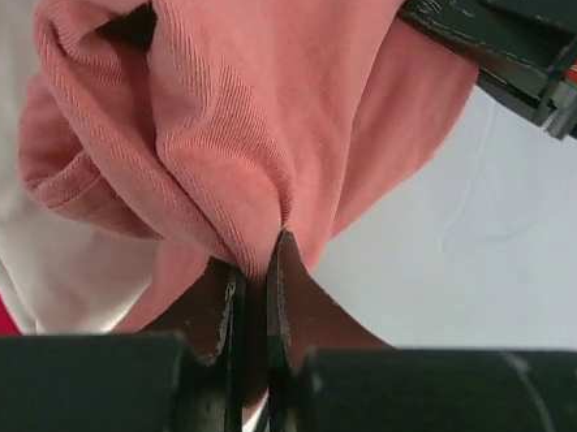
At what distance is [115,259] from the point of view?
24.4 cm

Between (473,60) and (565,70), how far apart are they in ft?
0.148

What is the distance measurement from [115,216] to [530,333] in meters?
0.483

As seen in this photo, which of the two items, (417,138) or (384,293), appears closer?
(417,138)

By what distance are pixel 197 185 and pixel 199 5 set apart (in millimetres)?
38

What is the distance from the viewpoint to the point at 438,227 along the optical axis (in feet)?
1.569

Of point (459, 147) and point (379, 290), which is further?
point (379, 290)

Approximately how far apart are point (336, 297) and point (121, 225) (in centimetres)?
44.1

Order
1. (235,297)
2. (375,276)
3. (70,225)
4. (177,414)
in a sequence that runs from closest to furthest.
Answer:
(177,414), (235,297), (70,225), (375,276)

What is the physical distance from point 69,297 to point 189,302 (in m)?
0.166

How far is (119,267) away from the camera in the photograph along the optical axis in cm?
24.6

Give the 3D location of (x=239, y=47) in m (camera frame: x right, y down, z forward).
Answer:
(-0.011, -0.039, 0.115)

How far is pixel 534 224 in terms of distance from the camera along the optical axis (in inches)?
17.68

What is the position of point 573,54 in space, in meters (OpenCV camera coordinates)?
(0.113, -0.065, 0.203)

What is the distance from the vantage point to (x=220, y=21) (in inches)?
4.35

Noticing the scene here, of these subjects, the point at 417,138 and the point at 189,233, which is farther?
the point at 417,138

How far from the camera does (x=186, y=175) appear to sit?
10.7 centimetres

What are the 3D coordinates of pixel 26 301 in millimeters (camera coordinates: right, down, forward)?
(-117, 38, 224)

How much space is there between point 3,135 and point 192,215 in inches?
4.79

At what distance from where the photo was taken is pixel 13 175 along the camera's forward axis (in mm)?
198

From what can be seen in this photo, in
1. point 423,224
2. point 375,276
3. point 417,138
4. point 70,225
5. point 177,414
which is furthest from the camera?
point 375,276

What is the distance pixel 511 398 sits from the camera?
3.3 centimetres

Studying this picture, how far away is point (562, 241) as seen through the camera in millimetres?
451
